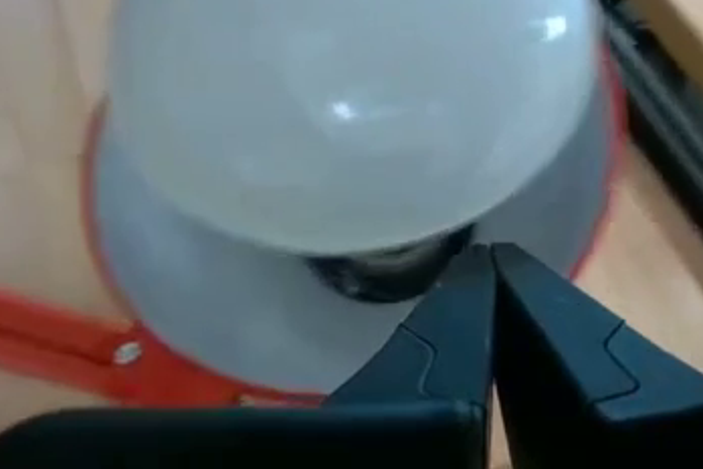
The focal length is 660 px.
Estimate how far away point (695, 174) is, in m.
0.32
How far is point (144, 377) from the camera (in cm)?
21.6
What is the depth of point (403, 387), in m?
0.06
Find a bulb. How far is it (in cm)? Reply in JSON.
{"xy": [352, 71], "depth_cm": 12.6}
